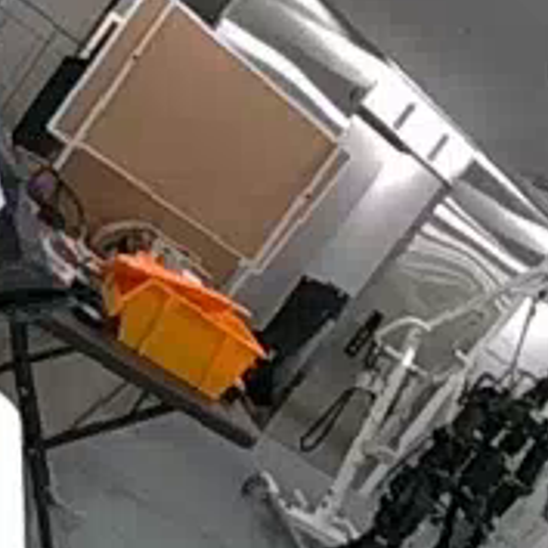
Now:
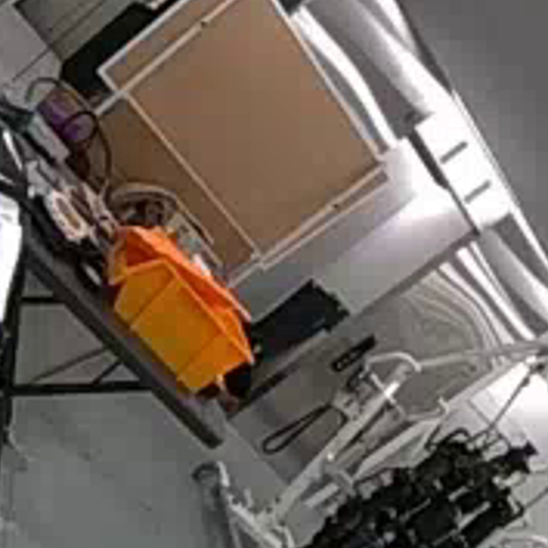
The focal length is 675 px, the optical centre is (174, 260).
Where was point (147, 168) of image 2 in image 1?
[118, 207]
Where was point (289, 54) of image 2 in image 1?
[223, 64]
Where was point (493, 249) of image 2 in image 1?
[468, 197]
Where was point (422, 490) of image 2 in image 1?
[465, 444]
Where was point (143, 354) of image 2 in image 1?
[159, 374]
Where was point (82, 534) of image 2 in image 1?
out of view
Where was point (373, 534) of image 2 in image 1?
[429, 500]
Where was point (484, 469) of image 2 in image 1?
[518, 406]
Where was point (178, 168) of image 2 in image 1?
[147, 199]
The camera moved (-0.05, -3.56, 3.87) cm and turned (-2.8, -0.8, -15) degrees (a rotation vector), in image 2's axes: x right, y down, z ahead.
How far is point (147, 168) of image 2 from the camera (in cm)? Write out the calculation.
In image 1: (118, 207)
Lens distortion: small
Without the rotation = (118, 207) rotated by (2.8, 0.8, 15) degrees = (147, 163)
Parallax in y = 163 - 168 = -5 px, too small to triangulate
Estimated depth ~ 340.6 cm
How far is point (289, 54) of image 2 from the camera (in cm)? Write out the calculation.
In image 1: (223, 64)
Lens distortion: small
Without the rotation = (223, 64) rotated by (2.8, 0.8, 15) degrees = (287, 49)
Parallax in y = 49 - 54 = -5 px, too small to triangulate
Estimated depth ~ 329.8 cm
